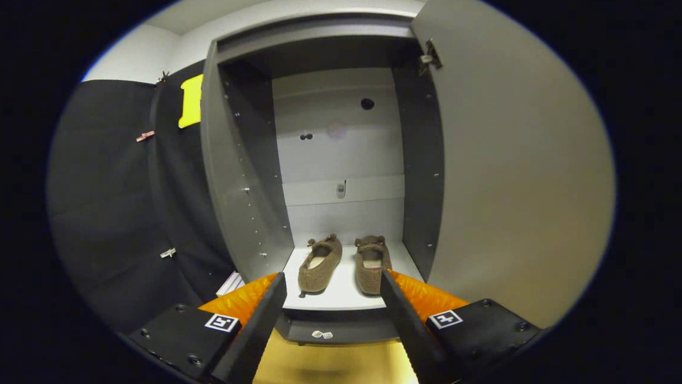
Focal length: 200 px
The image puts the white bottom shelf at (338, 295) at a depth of 13 in.
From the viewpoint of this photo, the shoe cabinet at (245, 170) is 13 in away.
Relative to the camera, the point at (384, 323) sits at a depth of 16 in.
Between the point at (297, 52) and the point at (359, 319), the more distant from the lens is the point at (359, 319).
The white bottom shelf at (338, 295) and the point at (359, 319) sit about 8 in from each other.
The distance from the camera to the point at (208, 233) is 26 in.
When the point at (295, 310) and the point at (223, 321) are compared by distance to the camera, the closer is the point at (223, 321).
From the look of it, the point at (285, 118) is 19 in from the camera.
